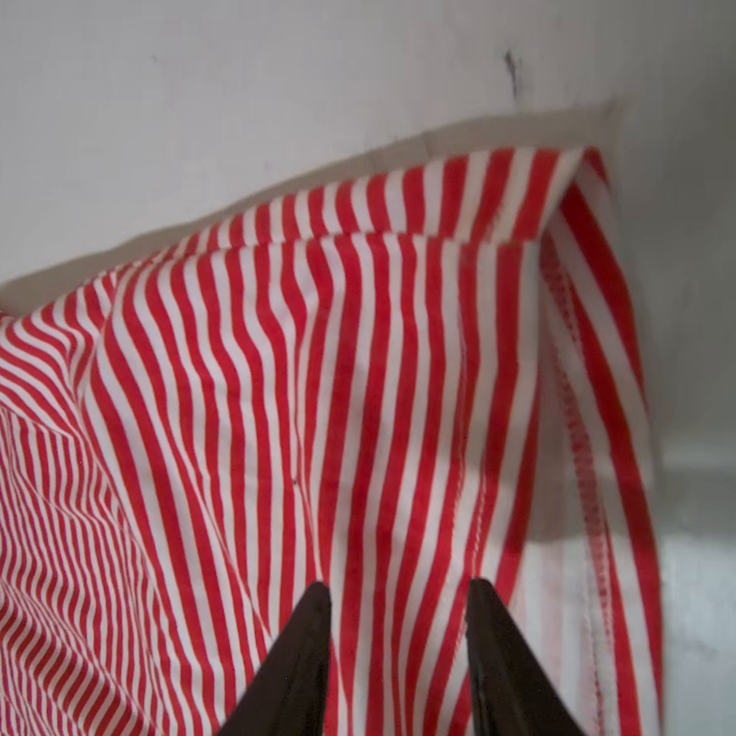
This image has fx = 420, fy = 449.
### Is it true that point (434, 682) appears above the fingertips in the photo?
No

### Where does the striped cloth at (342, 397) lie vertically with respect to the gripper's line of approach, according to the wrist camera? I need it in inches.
Up 1.1 in

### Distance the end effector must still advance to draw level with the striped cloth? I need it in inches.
~1.5 in

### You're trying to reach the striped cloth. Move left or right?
Left

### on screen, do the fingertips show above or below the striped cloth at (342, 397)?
Below

